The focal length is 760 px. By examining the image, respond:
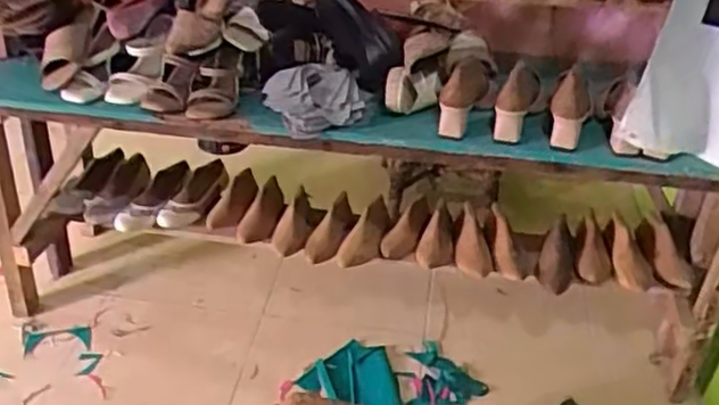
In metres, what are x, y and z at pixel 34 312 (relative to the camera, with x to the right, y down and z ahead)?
(-0.772, 0.261, 1.795)

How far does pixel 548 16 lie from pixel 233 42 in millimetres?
669

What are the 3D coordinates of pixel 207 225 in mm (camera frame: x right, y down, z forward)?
(-340, 52, 1689)

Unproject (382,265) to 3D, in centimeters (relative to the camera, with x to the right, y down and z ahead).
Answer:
(5.5, 14.8, 176.8)

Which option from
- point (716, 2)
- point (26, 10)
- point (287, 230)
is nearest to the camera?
point (716, 2)

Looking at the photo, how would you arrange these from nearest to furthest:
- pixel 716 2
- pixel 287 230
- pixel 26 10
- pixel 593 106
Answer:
1. pixel 716 2
2. pixel 593 106
3. pixel 26 10
4. pixel 287 230

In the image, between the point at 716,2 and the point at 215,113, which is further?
the point at 215,113

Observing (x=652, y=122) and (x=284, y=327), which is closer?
(x=652, y=122)

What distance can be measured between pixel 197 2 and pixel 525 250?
2.854 ft

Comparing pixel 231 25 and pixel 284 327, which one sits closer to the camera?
pixel 231 25

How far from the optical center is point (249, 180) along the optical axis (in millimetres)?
1910

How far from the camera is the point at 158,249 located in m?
1.972

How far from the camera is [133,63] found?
4.894ft

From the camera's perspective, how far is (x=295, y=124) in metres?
1.353

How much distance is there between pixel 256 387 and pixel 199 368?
0.158m

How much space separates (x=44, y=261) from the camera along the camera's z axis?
73.01 inches

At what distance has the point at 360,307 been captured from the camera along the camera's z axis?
1789 mm

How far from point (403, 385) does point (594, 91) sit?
0.732 metres

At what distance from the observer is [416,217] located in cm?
169.5

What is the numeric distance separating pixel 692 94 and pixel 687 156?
0.411 ft

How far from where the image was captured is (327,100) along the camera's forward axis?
1.399 meters

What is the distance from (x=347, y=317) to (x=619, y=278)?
616mm

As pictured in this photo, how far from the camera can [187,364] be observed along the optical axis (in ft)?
5.608
